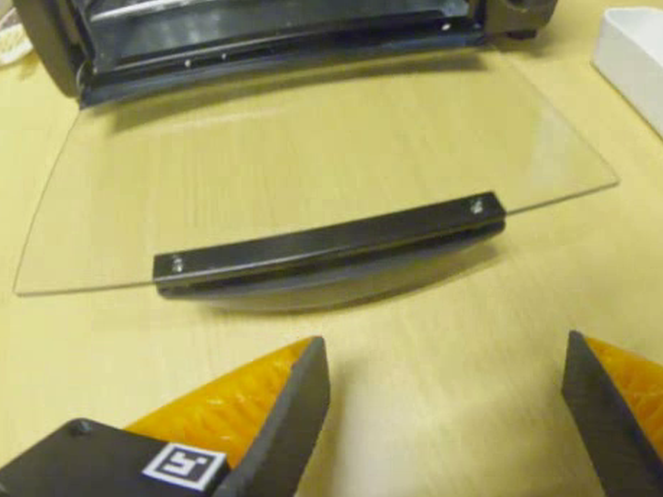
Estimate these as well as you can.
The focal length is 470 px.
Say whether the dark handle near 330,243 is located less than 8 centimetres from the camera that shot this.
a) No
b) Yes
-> a)
